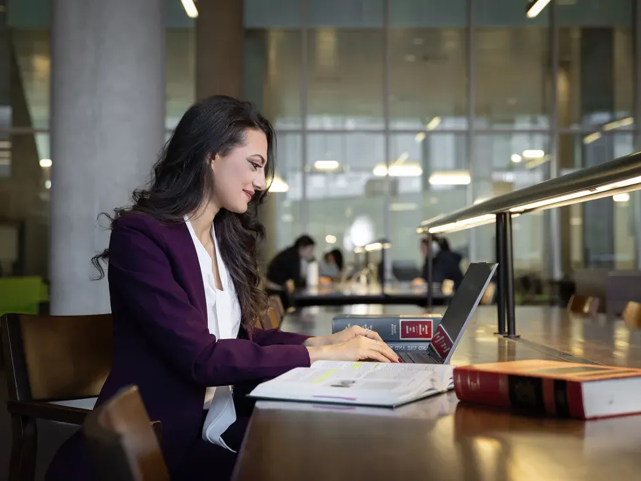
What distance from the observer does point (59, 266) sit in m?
3.60

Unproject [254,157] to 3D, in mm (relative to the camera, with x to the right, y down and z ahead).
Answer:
(-168, -210, 1762)

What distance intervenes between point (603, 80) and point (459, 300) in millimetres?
10424

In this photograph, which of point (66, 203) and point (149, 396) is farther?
point (66, 203)

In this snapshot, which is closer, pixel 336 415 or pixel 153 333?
pixel 336 415

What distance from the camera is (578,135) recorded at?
1085 centimetres

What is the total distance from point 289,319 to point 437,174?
8.03m

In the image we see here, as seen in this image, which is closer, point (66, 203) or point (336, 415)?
point (336, 415)

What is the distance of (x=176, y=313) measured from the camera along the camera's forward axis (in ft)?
4.75

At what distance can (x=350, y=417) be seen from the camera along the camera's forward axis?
1.02m

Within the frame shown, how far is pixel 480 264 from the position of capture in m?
1.77

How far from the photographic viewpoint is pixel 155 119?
12.3 feet

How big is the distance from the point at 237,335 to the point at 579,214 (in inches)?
380

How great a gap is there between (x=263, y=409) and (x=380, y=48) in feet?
34.6

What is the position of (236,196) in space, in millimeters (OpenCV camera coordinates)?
(-213, -112, 1761)

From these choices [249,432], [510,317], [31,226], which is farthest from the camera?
[31,226]

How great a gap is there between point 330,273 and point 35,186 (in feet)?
16.4

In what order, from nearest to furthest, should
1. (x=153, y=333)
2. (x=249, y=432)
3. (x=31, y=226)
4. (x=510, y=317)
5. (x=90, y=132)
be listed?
(x=249, y=432)
(x=153, y=333)
(x=510, y=317)
(x=90, y=132)
(x=31, y=226)

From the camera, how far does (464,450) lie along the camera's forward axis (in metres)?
0.86

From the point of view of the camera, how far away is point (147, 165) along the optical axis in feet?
12.1

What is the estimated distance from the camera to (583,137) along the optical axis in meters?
10.8

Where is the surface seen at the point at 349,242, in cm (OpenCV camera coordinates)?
(44, 3, 1074)

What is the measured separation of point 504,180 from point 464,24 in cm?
254
